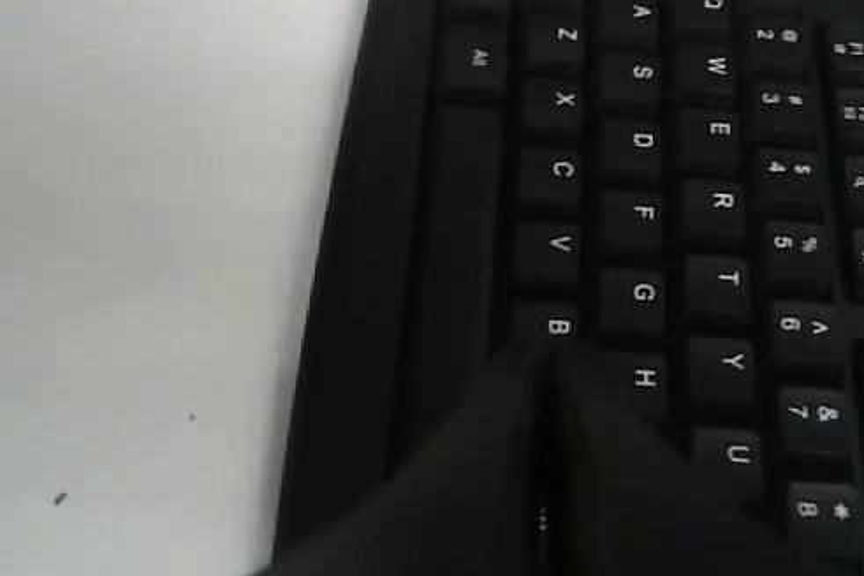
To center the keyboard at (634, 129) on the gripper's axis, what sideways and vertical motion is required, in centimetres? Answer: To aim the arm at the keyboard at (634, 129), jog it 2.4cm right and 1.7cm up.
